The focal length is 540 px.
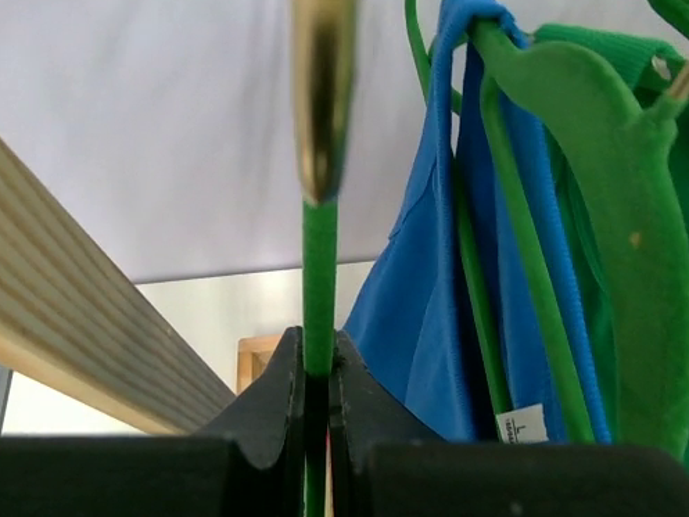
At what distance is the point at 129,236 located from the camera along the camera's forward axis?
56.3 centimetres

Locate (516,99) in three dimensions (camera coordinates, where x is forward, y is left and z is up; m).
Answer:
(0.136, -0.043, 0.040)

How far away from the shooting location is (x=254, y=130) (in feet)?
1.453

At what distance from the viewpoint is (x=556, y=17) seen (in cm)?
36.9

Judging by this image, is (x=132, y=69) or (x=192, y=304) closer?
(x=132, y=69)

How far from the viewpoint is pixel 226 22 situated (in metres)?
0.353

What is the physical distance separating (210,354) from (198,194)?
0.618 ft

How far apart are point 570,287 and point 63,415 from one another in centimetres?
58.5

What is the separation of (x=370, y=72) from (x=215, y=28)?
0.375 ft

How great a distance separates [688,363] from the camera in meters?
0.104

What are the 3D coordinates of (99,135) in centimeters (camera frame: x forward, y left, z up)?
(43.2, 19.9, 10.0)

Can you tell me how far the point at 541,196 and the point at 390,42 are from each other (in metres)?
0.269

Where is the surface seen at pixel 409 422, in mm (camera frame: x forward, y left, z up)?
(85, -10, -26)

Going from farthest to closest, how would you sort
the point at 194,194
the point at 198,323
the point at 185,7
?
1. the point at 198,323
2. the point at 194,194
3. the point at 185,7

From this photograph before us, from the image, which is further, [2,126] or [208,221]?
[208,221]

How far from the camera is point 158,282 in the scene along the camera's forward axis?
0.646 meters

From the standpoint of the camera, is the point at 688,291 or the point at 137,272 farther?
the point at 137,272

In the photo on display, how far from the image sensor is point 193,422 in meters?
0.257

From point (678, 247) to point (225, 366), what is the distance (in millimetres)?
537

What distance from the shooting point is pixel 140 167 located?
0.471 m

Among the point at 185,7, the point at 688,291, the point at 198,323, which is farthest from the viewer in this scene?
the point at 198,323

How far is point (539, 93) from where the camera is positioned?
12.9 cm

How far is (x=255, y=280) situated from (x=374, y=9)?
36.6 cm
